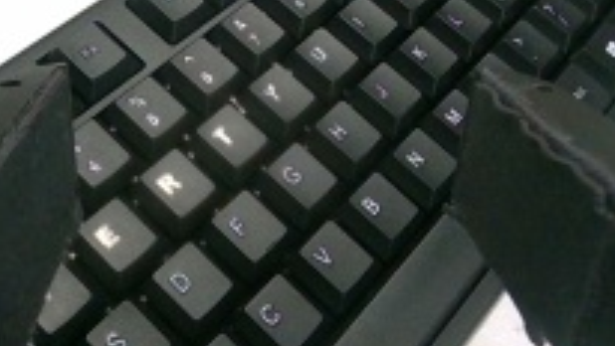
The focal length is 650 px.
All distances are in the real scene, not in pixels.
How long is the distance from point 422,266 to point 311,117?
4.6cm

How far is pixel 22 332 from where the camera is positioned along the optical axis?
0.086 metres

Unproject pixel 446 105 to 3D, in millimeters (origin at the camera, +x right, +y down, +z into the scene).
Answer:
(36, -18, 180)

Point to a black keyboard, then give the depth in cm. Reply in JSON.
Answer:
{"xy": [308, 114], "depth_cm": 16.9}

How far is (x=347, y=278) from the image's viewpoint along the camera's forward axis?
0.150 m

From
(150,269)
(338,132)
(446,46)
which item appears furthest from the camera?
(446,46)

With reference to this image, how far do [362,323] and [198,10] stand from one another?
3.61 inches

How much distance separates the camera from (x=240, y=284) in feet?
0.475

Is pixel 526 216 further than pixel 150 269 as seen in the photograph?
No

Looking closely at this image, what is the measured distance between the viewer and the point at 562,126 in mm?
92

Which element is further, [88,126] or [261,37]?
[261,37]

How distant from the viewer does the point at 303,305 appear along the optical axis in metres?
0.144

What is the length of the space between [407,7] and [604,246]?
0.125m

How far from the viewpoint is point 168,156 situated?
15.1 cm

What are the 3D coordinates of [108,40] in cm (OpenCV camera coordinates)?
(-5.1, -3.4, 16.1)

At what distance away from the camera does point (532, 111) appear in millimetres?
96

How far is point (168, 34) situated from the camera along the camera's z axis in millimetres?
169

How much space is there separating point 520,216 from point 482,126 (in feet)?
0.052
